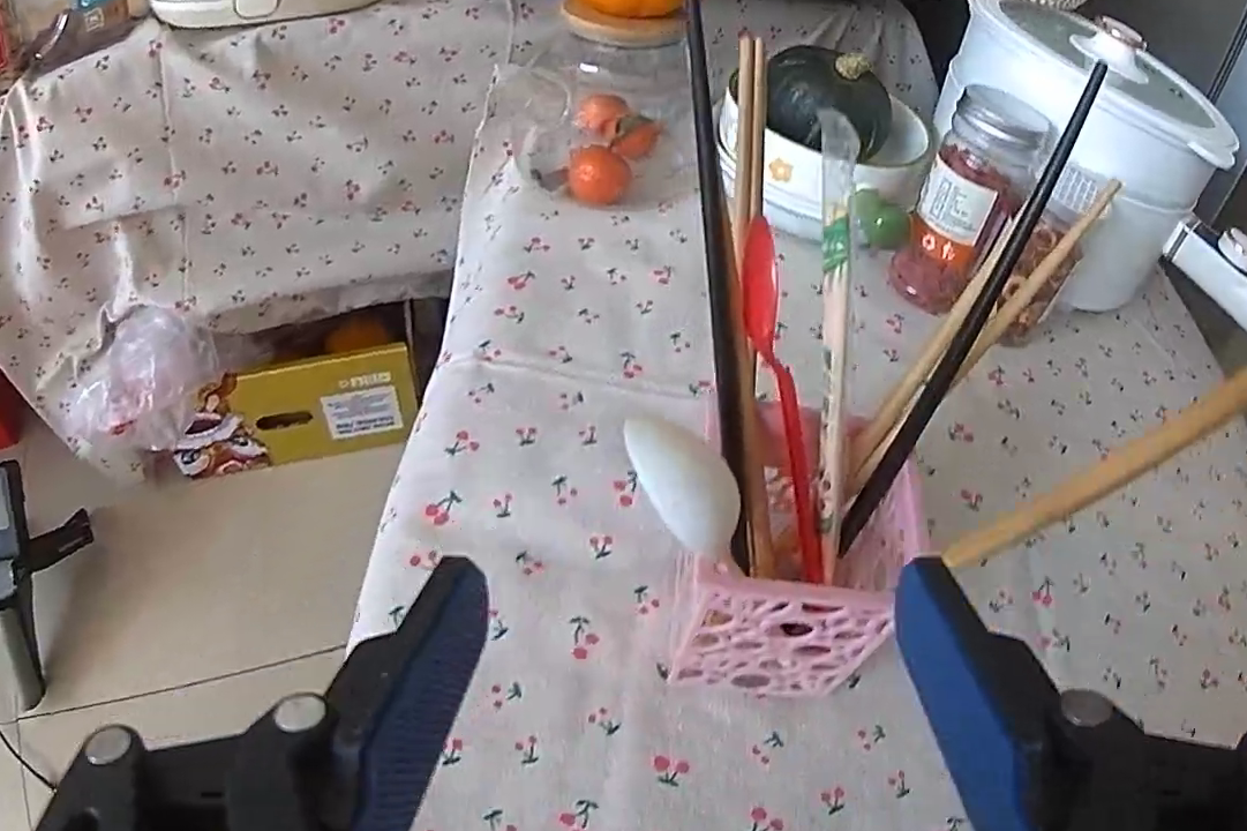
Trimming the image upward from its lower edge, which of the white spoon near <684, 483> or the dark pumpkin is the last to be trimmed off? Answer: the dark pumpkin
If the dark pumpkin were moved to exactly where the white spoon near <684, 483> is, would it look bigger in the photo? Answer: yes
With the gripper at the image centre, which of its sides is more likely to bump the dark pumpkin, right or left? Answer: right
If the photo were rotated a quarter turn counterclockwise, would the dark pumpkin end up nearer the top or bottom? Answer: top
